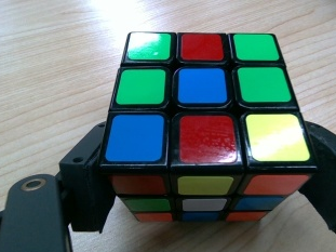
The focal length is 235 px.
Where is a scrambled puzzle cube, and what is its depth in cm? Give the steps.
Location: (203, 102)
Edge pixels: (106, 127), (304, 127)
Apparent size = 304 - 106 = 198 px
Actual size ≈ 5.2 cm
Depth = focal length · actual size / apparent size = 235 · 5.2 / 198 = 6.2 cm
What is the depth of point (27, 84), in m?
0.15
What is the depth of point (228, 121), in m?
0.06
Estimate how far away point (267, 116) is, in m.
0.06
